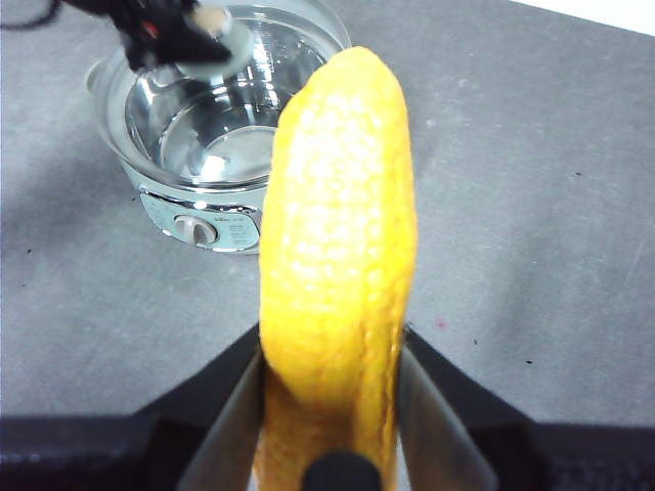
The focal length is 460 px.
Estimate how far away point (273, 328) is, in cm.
10.1
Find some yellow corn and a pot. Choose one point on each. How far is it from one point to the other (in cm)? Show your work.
Yellow corn: at (337, 256), depth: about 9.5 cm
Pot: at (194, 221), depth: about 41.0 cm
Offset across the image: about 12.7 cm
Depth offset = 41.0 - 9.5 = 31.5 cm
Total distance = sqrt(offset across the image^2 + depth offset^2) = sqrt(12.7^2 + 31.5^2) = 34.0 cm
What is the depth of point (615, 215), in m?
0.53
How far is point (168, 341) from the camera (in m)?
0.46
